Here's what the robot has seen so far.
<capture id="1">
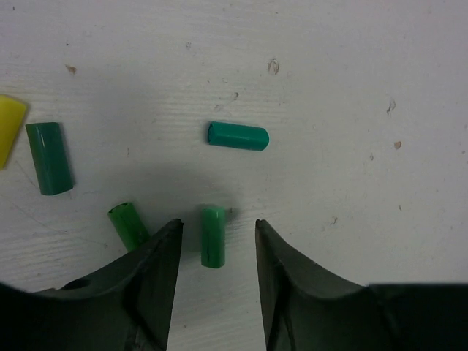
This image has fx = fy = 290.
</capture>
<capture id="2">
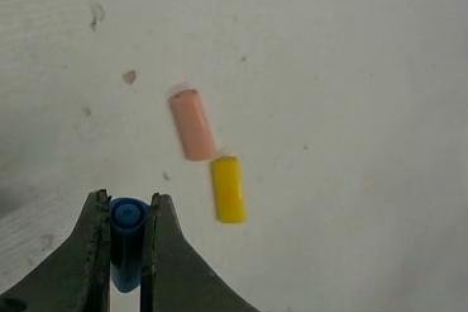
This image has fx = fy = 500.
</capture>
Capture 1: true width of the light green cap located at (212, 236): 13 millimetres
